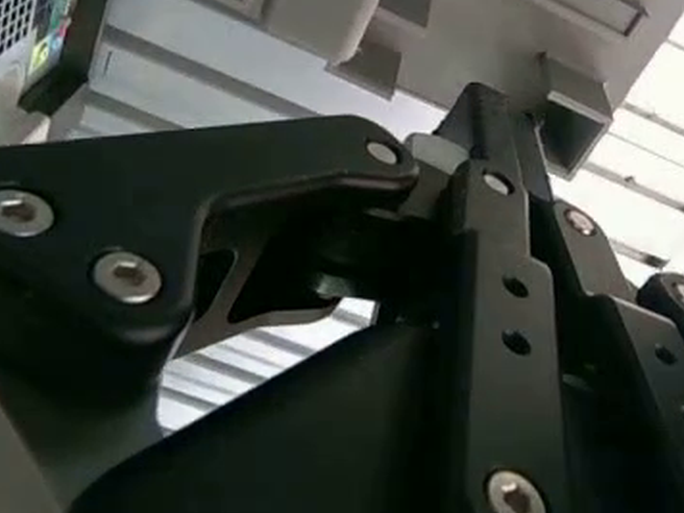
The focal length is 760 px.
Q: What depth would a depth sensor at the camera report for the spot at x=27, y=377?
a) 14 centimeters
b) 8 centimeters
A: b
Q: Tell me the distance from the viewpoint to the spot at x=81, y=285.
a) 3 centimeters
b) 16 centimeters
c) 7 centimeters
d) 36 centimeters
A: c
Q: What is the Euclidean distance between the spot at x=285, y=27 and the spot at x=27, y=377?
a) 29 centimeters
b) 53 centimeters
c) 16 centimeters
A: c
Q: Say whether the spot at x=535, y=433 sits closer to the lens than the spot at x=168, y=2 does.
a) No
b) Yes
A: b
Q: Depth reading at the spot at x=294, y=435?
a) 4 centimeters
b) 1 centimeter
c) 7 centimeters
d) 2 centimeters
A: c
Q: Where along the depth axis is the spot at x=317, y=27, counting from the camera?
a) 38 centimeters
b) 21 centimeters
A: b
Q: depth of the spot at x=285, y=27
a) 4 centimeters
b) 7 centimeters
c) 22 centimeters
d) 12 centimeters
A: c
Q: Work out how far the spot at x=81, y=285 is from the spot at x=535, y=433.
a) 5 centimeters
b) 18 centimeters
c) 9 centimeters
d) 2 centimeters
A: a
